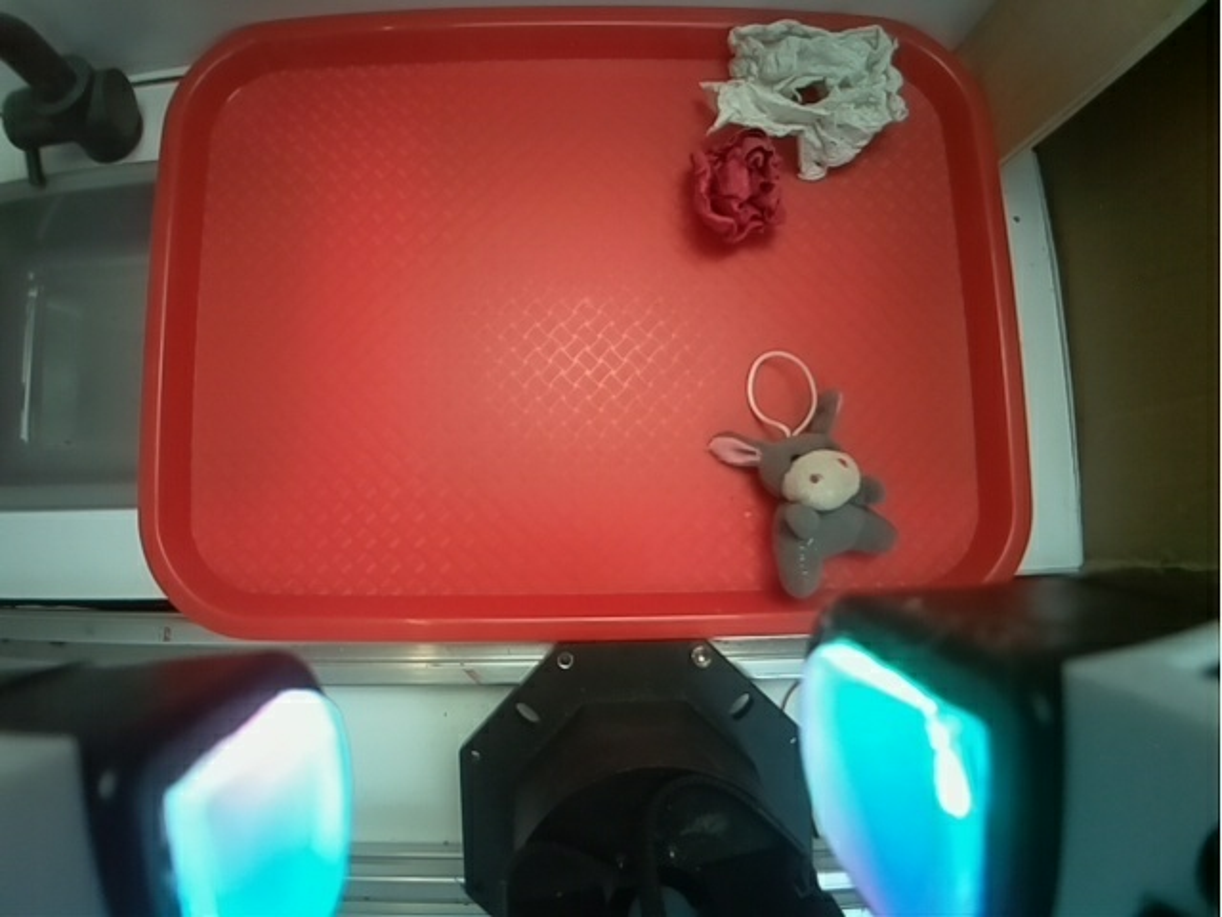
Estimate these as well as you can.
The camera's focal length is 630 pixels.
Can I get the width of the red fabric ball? 0.038m.
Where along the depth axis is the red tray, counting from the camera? 0.295m.
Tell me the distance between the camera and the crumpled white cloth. 0.285m.
